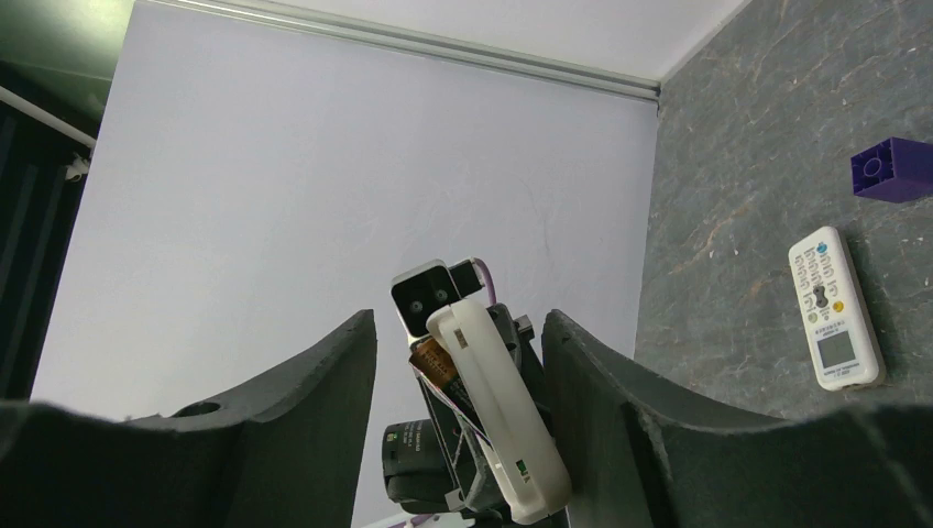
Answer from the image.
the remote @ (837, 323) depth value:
14.5 inches
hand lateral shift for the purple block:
right: 11.9 inches
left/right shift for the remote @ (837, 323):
right: 11.5 inches
